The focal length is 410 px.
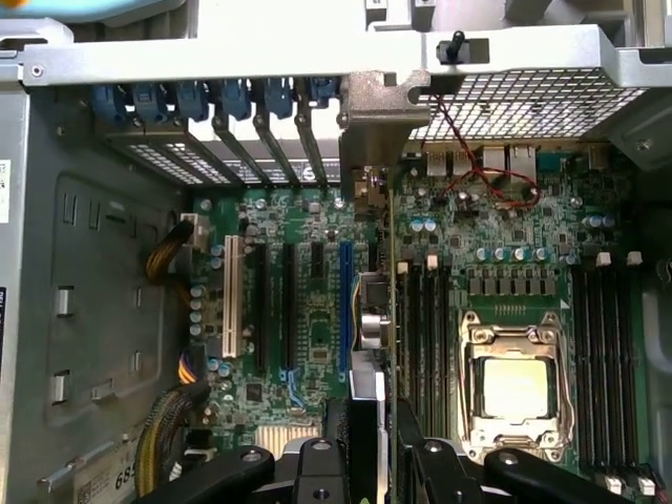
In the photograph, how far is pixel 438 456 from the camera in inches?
3.66

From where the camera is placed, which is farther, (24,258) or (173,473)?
(173,473)

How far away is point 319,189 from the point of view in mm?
308

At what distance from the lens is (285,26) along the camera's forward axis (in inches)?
13.33

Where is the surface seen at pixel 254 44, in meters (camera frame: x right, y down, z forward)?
(-0.031, -0.082, 0.158)

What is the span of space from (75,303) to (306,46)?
0.511ft

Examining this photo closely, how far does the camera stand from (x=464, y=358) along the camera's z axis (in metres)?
0.289

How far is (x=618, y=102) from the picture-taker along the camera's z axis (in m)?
0.207

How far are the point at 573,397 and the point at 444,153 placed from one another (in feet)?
0.630

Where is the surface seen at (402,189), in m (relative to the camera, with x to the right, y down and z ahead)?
(0.050, -0.049, 0.304)

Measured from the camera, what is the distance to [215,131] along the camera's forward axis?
0.203 meters

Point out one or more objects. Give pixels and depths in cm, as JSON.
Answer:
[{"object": "green motherboard", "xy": [315, 347], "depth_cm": 29.8}]

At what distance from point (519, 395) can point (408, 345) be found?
0.266ft

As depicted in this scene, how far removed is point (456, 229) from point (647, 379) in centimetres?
16.7

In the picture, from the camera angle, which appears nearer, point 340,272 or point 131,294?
point 131,294

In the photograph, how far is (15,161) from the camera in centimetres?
16.4

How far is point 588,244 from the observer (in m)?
0.292
